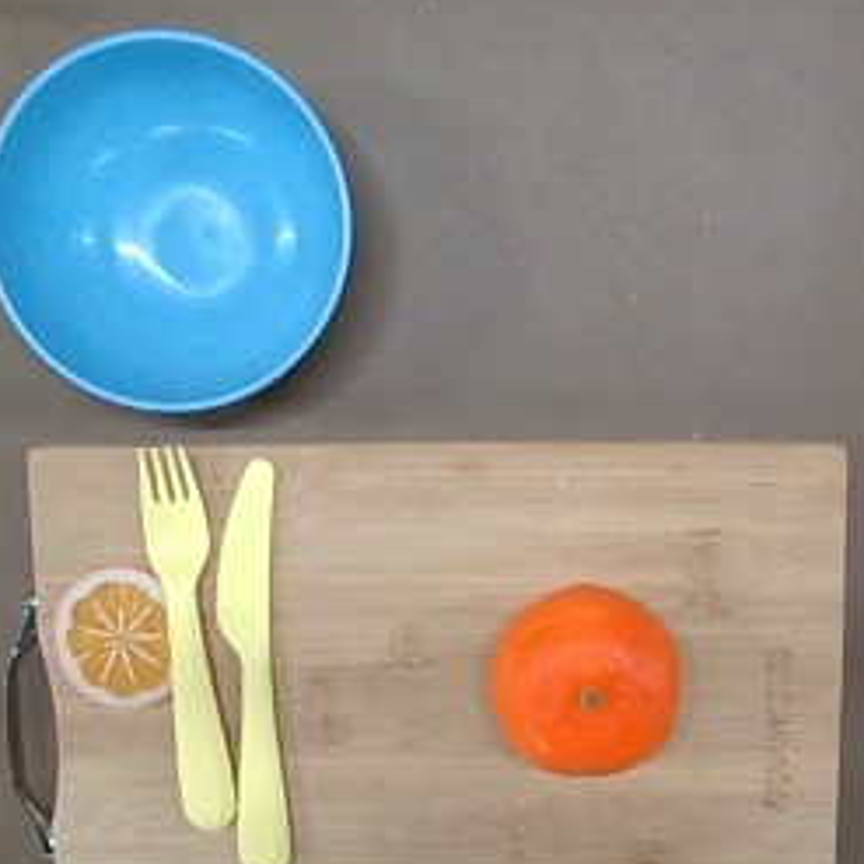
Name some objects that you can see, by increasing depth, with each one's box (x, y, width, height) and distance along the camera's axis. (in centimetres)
- orange tangerine: [490, 584, 192, 193]; 49.5 cm
- yellow fork: [140, 448, 98, 381]; 54.0 cm
- orange slice: [52, 567, 119, 143]; 54.8 cm

